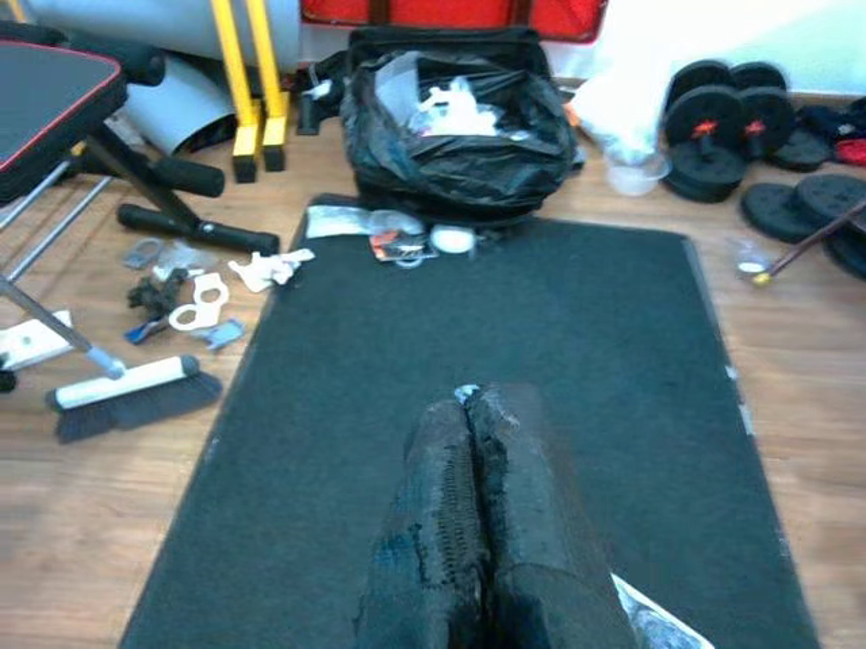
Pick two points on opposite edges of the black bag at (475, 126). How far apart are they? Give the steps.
True span ≈ 46.8 cm
Endpoints: (344, 125), (570, 127)
Span in pixels = √((570 − 344)² + (127 − 125)²) = 226 px
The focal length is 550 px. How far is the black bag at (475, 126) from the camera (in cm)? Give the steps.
Distance from the camera = focal length × true span ÷ span in pixels = 550 × 46.8 ÷ 226 = 113.9 cm
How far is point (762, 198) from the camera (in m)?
1.367
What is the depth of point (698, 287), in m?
1.191
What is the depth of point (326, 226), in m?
1.229
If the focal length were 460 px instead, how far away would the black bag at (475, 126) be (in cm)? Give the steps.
Distance from the camera = focal length × true span ÷ span in pixels = 460 × 46.8 ÷ 226 = 95.3 cm
